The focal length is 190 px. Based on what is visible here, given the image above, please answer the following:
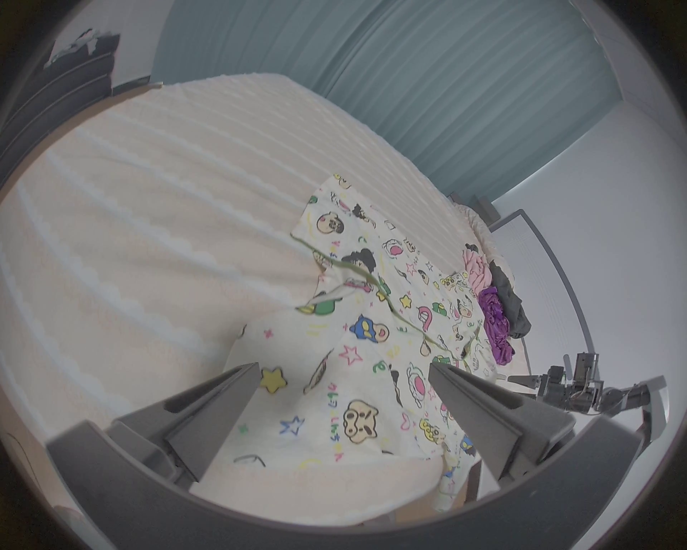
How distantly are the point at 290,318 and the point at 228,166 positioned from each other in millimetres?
250

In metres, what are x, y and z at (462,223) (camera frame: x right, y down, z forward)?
(0.758, -0.323, 1.028)

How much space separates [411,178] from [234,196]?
2.744 feet

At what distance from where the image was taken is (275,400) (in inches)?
5.00

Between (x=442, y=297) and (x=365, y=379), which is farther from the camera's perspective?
(x=442, y=297)

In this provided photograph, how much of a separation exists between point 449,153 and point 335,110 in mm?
986

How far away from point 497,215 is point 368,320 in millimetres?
1885

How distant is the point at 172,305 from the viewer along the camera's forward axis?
0.124m

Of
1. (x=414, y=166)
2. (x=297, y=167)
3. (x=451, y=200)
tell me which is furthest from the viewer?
(x=451, y=200)

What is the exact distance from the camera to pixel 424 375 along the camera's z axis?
0.249 m

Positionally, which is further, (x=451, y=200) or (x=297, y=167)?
(x=451, y=200)

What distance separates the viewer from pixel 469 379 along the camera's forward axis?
0.203 feet

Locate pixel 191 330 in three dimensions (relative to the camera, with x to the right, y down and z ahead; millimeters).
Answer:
(-129, 48, 127)

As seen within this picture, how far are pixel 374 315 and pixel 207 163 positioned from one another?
324 millimetres

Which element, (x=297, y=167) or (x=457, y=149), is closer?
(x=297, y=167)

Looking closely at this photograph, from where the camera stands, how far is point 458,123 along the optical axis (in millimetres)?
972

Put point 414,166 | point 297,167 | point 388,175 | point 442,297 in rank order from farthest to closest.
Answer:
point 414,166 → point 388,175 → point 442,297 → point 297,167

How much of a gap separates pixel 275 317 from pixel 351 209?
0.262 metres

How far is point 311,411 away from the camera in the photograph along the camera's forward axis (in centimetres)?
14.3

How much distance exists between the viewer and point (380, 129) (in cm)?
111.8

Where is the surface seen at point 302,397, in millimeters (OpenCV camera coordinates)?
(-35, 107, 141)

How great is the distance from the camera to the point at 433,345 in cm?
29.9

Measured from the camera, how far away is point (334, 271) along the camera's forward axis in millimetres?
249
